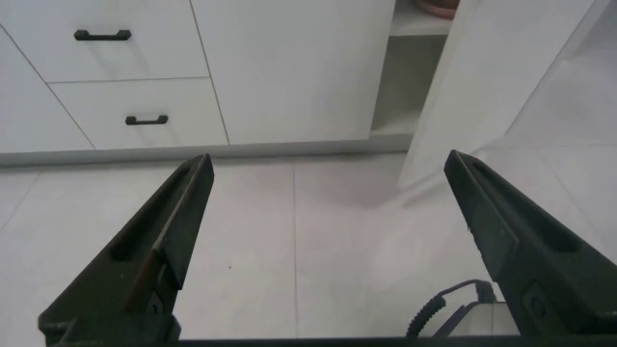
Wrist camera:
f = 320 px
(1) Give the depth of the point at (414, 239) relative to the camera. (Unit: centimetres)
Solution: 78 cm, roughly.
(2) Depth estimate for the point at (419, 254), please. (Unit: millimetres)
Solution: 754 mm or so.
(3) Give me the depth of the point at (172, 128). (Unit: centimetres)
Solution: About 78 cm from the camera.
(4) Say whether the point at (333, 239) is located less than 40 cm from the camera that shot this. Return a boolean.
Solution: False
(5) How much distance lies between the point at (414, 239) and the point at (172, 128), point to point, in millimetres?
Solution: 669 mm or so.
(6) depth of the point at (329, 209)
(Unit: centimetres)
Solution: It's 83 cm away.
